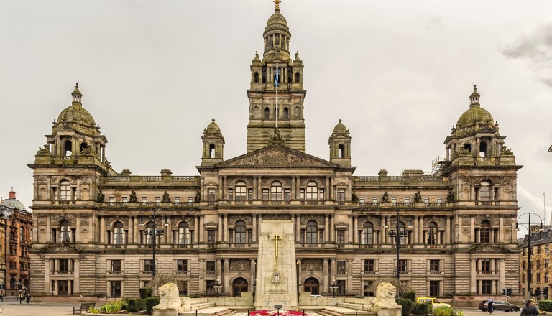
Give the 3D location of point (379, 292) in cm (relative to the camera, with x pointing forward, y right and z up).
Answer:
(4722, 782, -1022)

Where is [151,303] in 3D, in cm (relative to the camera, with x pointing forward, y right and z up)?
(4994, -1000, -1167)

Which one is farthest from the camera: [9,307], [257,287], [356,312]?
[9,307]

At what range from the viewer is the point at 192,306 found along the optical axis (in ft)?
173

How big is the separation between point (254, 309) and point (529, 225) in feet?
82.8

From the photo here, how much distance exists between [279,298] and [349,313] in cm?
797

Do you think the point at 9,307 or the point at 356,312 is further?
the point at 9,307

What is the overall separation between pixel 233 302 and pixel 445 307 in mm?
20457

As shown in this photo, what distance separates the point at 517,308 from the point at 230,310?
119 feet

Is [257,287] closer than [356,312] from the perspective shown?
No

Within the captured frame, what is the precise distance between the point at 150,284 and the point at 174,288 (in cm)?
1941

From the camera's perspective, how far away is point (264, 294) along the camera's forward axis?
2092 inches

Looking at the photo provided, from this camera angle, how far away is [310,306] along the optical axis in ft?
191

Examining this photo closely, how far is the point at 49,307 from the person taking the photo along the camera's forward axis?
69.4 m

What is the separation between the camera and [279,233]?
55.6 meters

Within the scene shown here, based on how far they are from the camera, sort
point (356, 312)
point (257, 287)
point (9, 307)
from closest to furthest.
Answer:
point (356, 312) → point (257, 287) → point (9, 307)

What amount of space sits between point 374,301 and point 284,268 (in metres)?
9.36

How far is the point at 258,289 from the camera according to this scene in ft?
175

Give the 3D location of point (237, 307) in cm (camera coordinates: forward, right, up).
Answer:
(5750, -355, -1384)

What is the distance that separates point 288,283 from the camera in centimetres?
5366

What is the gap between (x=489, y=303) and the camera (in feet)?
208

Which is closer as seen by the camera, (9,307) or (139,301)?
(139,301)

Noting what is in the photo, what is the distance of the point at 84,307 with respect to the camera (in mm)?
55219
